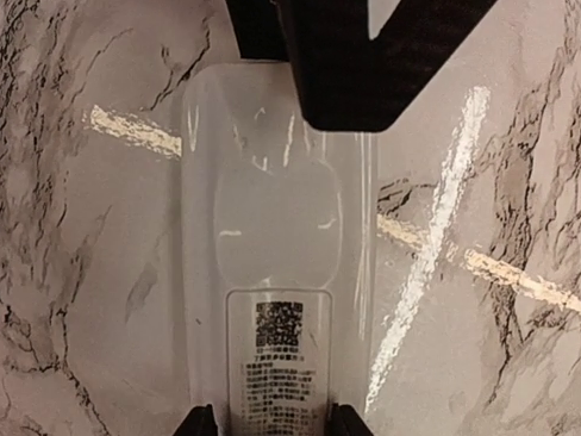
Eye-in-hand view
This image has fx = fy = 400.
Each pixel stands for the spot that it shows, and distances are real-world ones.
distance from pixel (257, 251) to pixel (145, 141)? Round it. 5 cm
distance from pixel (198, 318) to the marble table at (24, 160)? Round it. 8 cm
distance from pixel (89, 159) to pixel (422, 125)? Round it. 10 cm
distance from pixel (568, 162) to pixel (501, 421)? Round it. 9 cm
